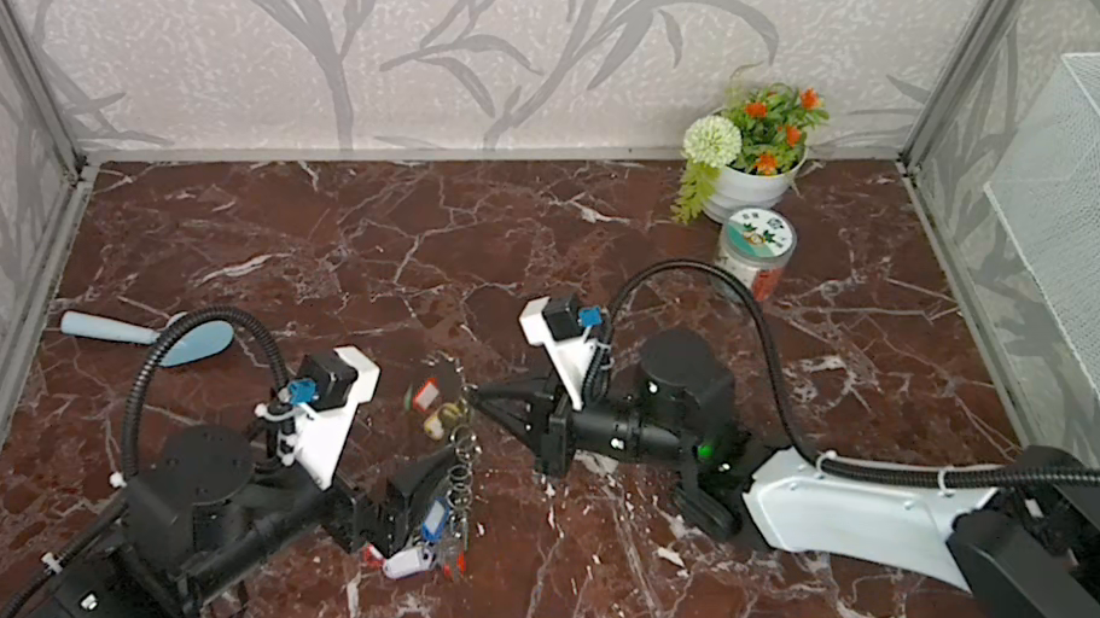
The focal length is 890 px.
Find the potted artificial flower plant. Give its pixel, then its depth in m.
(746, 152), 1.066 m
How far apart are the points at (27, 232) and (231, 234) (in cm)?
28.2
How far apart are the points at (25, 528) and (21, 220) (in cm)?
43.4
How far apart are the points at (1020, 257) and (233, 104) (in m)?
0.956
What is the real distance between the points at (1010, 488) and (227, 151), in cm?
103.6
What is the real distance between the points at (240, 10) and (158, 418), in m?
0.503
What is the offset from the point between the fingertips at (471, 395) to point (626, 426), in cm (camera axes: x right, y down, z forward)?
12.7, 1.4, -6.8
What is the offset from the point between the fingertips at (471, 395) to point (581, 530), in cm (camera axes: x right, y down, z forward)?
11.4, 15.6, 10.1
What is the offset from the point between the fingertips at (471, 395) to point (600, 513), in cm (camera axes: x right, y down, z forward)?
13.5, 14.2, 11.0
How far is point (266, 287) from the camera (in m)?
1.101
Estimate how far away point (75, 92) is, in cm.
119.8
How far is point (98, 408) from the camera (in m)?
0.989
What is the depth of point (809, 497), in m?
0.602
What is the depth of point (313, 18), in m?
1.118
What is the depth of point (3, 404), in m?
1.026
